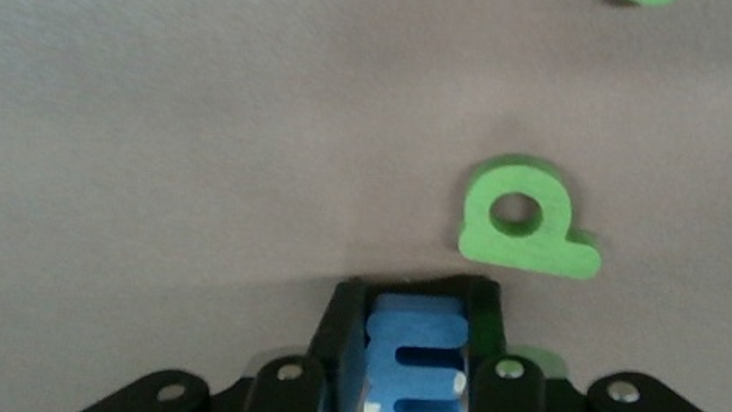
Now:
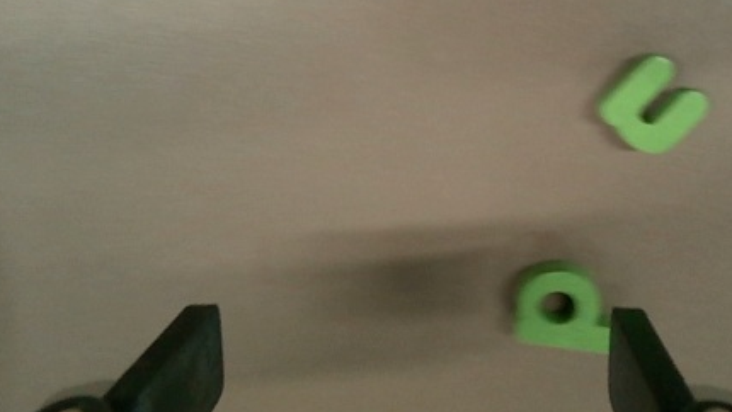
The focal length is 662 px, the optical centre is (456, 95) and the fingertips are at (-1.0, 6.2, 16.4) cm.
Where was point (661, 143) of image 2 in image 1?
out of view
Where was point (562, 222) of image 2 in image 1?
[526, 100]
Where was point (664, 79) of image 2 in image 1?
out of view
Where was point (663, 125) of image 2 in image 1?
out of view
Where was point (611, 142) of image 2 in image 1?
out of view
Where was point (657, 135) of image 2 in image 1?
out of view
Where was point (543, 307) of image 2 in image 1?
[499, 213]
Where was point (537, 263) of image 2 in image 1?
[492, 156]
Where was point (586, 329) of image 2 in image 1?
[551, 244]
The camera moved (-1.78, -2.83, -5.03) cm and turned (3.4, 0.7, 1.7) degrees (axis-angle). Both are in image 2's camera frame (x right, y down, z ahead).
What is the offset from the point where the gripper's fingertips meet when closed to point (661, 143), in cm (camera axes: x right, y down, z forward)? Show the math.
Same point in image 1: out of view, so can't triangulate
Depth: about 18.7 cm
Right of the camera = (x - centre x) * depth / focal length = (661 - 456) * 18.7 / 662 = 5.8 cm
Down from the camera = (y - centre y) * depth / focal length = (143 - 95) * 18.7 / 662 = 1.4 cm
Offset = (right, down, depth) - fingertips = (5.8, 1.4, 18.7) - (-1.0, 6.2, 16.4) = (6.8, -4.8, 2.3) cm
Between the fingers? no
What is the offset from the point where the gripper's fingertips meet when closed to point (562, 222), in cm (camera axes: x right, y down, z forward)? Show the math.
Same point in image 1: (526, 100)
Lens distortion: small
Corrected for the turn = (526, 100) rotated by (-3.4, -0.7, -1.7) degrees = (519, 137)
Shift in y = 137 - 222 = -85 px
Pixels from centre = 137 - 95 = 42 px
Depth = (focal length * move down - pixels from centre * move ahead) / shift = (662 * (-2.83) - 42 * (-5.03)) / (-85) = (-1873.46 - (-211.26)) / (-85) = -1662.2 / (-85) = 19.6 cm
Right of the camera = (x - centre x) * depth / focal length = (562 - 456) * 19.6 / 662 = 3.1 cm
Down from the camera = (y - centre y) * depth / focal length = (222 - 95) * 19.6 / 662 = 3.8 cm
Offset = (right, down, depth) - fingertips = (3.1, 3.8, 19.6) - (-1.0, 6.2, 16.4) = (4.1, -2.4, 3.2) cm
Between the fingers? no
